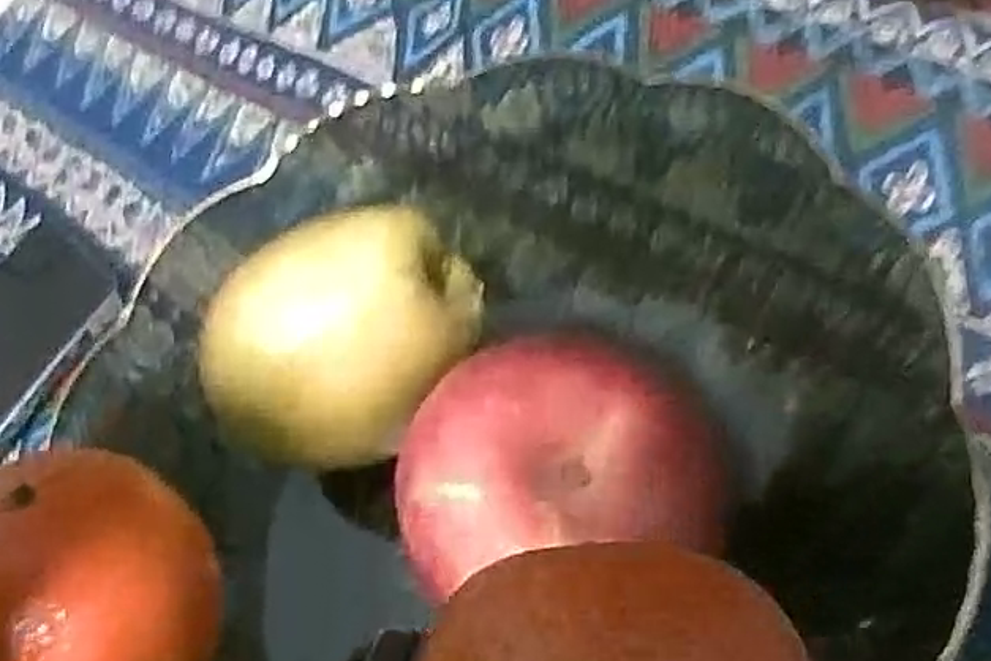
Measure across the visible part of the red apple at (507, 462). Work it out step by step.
Real size ≈ 6.7 cm
Edge pixels: (395, 482), (713, 428)
Size in pixels = sqrt((713 - 395)^2 + (482 - 428)^2) = 323 px
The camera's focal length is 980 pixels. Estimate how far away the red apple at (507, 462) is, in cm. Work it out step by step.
Depth = focal length * real size / size in pixels = 980 * 6.7 / 323 = 20.3 cm
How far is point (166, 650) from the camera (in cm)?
16.7
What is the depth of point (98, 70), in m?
0.373
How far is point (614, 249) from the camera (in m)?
0.276
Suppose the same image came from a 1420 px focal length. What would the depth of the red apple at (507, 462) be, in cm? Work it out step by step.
Depth = focal length * real size / size in pixels = 1420 * 6.7 / 323 = 29.5 cm
